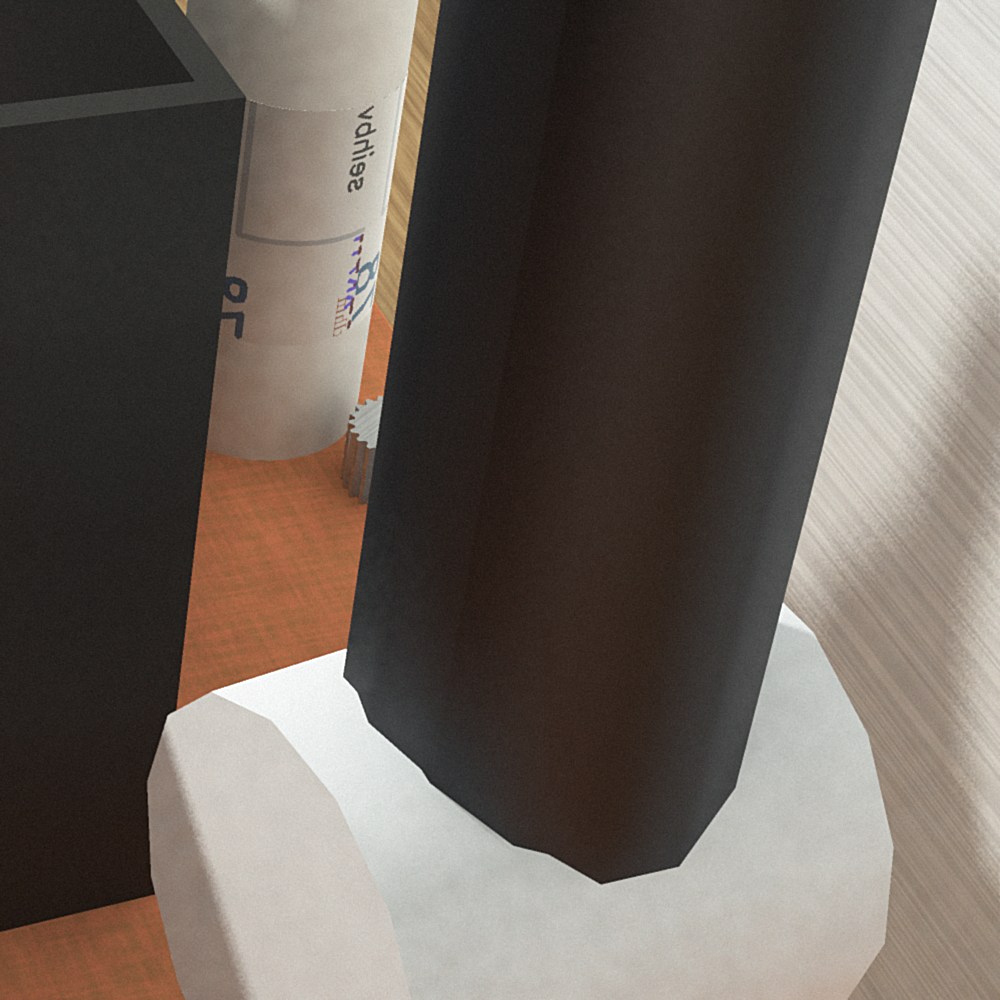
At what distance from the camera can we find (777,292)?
1.488 feet

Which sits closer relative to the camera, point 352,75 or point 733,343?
point 733,343

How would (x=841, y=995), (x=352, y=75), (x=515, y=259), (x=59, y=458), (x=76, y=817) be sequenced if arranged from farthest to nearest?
(x=352, y=75) > (x=76, y=817) > (x=59, y=458) > (x=841, y=995) > (x=515, y=259)

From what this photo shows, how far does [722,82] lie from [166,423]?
0.752ft

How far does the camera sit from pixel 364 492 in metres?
0.845

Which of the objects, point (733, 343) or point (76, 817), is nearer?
point (733, 343)

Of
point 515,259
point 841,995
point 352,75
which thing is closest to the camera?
point 515,259

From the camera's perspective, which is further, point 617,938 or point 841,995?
point 841,995

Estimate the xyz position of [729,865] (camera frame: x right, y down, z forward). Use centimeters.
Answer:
(4.1, 6.5, 53.7)

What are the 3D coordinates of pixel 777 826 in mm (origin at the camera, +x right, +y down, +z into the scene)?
(49, 58, 543)

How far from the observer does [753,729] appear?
545 millimetres

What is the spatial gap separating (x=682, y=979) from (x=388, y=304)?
1.621 metres

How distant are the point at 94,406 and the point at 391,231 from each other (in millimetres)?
1605

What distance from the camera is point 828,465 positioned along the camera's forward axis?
4.510ft

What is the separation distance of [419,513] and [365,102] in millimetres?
319

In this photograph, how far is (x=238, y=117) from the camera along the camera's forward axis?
1.927 feet

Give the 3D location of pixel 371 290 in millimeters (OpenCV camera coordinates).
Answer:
(-36, -58, 845)

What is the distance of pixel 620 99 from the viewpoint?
430 millimetres

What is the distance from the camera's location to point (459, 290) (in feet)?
1.524

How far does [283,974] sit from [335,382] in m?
0.330

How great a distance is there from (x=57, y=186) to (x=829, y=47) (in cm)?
19.9

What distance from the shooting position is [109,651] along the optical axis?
0.662 meters

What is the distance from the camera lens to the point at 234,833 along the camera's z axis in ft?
1.787
